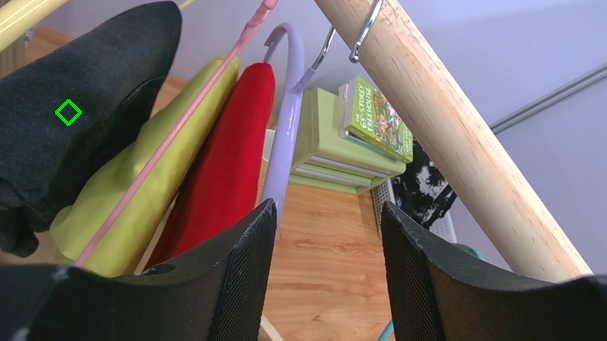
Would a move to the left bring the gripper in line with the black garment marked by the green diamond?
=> Yes.
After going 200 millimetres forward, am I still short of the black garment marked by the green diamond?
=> No.
